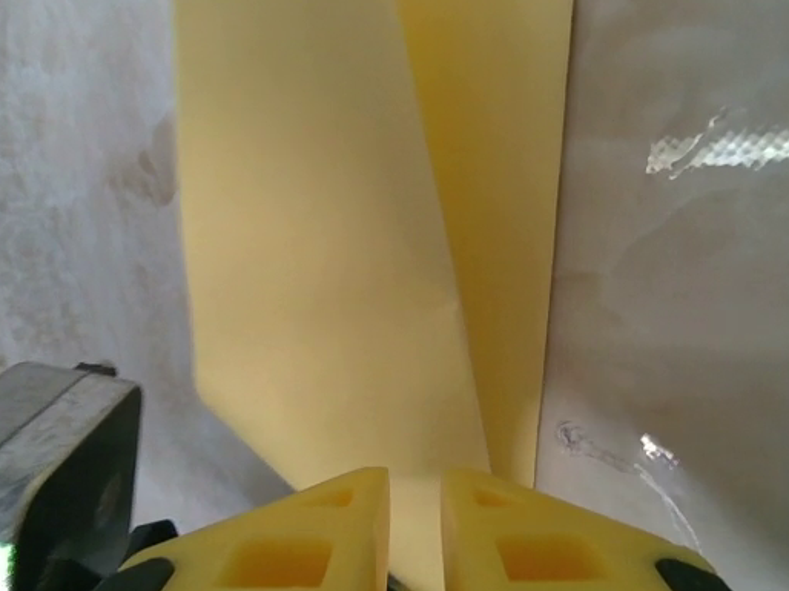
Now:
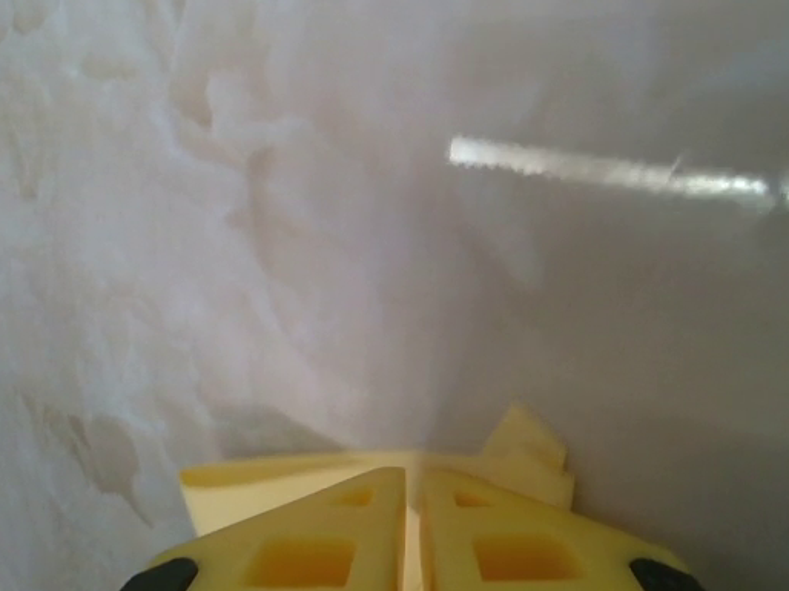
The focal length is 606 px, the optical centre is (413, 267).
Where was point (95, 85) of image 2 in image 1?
out of view
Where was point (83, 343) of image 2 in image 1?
[139, 69]
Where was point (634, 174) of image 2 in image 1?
out of view
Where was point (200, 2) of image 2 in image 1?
out of view
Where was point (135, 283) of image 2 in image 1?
out of view
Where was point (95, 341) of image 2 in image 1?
[146, 57]
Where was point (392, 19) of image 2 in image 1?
out of view
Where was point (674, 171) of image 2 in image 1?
out of view
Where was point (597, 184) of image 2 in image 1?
out of view
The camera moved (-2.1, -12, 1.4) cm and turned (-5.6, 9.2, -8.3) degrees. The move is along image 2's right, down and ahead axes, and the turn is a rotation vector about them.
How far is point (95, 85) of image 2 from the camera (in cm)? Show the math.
Same point in image 1: out of view, so can't triangulate
Depth by eye ≈ 13.3 cm
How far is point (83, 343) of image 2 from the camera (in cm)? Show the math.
Same point in image 1: (139, 69)
Lens distortion: small
With the camera's turn undone = (139, 69) rotated by (5.6, -9.2, 8.3) degrees = (38, -72)
Parallax in y = -72 − 343 = -415 px
Pixels from centre = -72 − 267 = -339 px
Depth = (focal length × move down − pixels from centre × move ahead) ÷ parallax = (606 × (-12) − (-339) × 1.4) ÷ (-415) = (-7272 − (-474.6)) ÷ (-415) = -6797.4 ÷ (-415) = 16.4 cm
